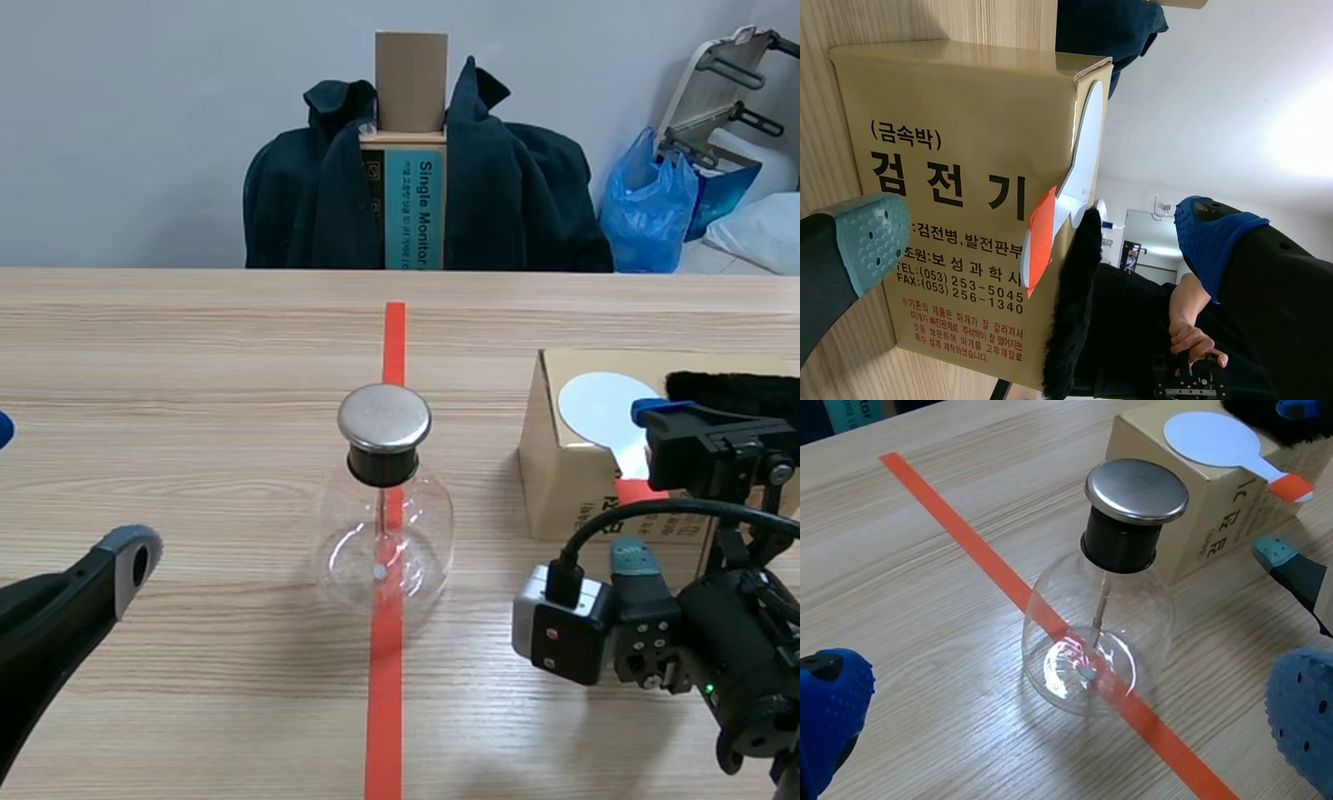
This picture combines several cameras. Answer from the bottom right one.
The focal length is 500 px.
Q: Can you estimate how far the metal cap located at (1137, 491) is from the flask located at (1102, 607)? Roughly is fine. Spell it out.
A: seven centimetres
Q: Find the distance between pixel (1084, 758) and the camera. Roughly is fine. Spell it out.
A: thirty-one centimetres
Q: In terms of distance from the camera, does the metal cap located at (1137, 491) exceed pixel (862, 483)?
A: no
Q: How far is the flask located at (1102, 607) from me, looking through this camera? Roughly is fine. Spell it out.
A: twenty-seven centimetres
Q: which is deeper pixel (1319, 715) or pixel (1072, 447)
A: pixel (1072, 447)
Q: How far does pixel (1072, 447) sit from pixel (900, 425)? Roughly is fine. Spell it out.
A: nineteen centimetres
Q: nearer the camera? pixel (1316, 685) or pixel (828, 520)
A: pixel (1316, 685)
